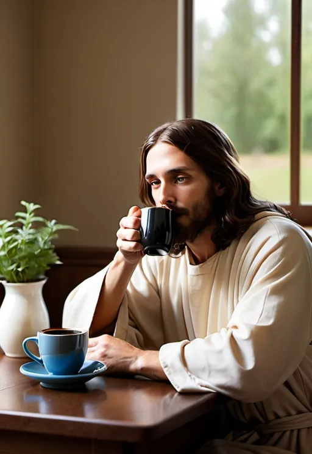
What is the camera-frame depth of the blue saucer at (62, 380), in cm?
194.3
